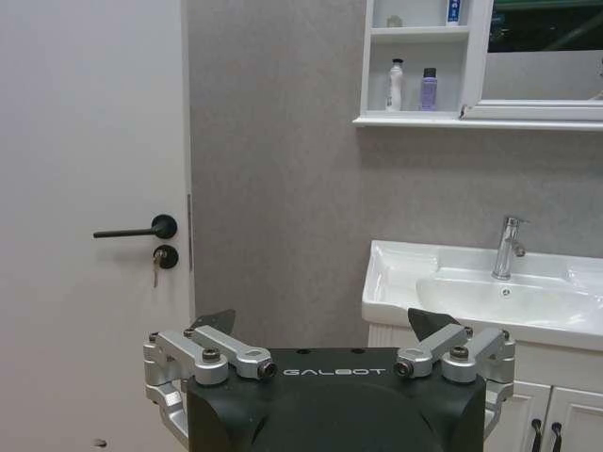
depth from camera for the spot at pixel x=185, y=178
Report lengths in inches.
27.4 in.
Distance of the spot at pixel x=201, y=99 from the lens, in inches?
50.8 in.
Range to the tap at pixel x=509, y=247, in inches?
42.7 in.
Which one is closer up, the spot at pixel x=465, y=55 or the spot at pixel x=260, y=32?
The spot at pixel x=465, y=55.
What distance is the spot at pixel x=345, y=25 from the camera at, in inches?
45.1 in.
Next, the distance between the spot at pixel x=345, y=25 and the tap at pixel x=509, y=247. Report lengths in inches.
33.0 in.
